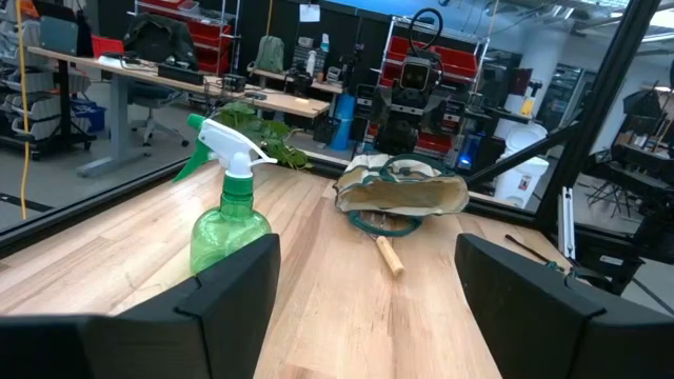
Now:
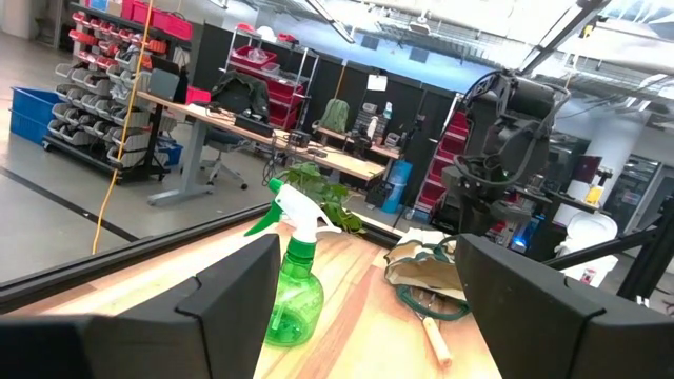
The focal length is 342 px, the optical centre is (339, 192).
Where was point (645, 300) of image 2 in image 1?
[569, 190]
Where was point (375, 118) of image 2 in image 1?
[313, 53]
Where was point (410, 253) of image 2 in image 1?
[357, 178]
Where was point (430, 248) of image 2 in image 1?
[376, 171]
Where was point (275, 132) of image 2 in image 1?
[206, 78]
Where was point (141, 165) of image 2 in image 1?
[59, 135]
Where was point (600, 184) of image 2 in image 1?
[532, 95]
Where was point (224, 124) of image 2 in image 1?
[146, 76]
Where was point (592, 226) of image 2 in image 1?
[527, 136]
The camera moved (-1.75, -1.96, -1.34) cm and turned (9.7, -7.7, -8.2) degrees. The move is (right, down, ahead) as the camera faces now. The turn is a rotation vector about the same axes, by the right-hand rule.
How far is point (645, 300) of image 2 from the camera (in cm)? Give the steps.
Match in image 1: (569, 190)
Lens distortion: small
Corrected for the turn = (569, 190) rotated by (-9.7, 7.7, 8.2) degrees = (643, 293)
Shift in y = 293 - 300 = -7 px, too small to triangulate
Depth by eye ≈ 62.2 cm
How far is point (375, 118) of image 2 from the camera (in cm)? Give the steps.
Match in image 1: (313, 53)
Lens distortion: small
Corrected for the turn = (313, 53) rotated by (-9.7, 7.7, 8.2) degrees = (374, 117)
Shift in x = 374 - 375 = -1 px, too small to triangulate
Depth by eye ≈ 387.3 cm
